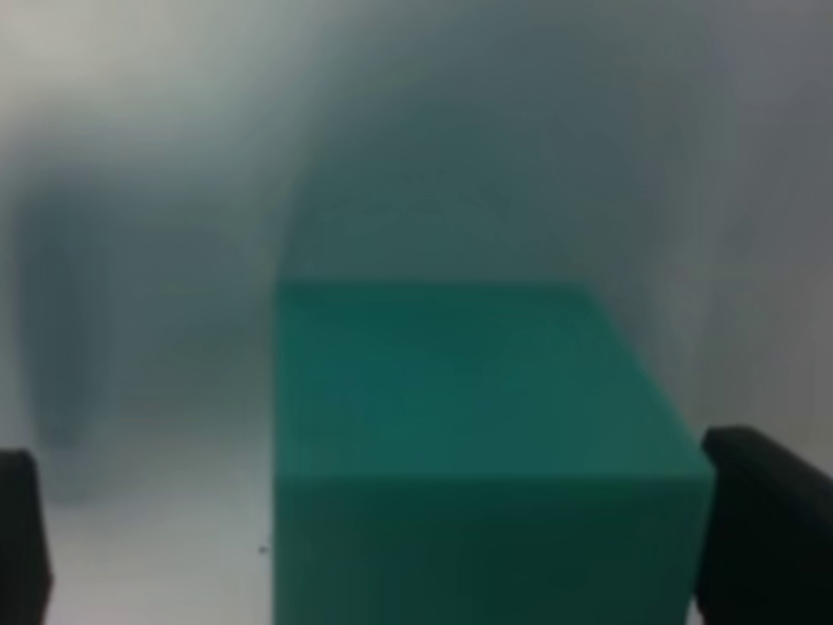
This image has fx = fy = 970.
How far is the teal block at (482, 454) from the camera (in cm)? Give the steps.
True size ≈ 4.3 cm
Opposite edges: (275, 454), (701, 454)
Apparent size = 701 - 275 = 426 px
Depth = focal length · true size / apparent size = 970 · 4.3 / 426 = 9.8 cm
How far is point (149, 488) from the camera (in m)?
0.142
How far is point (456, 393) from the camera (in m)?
0.107
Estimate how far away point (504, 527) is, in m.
0.095
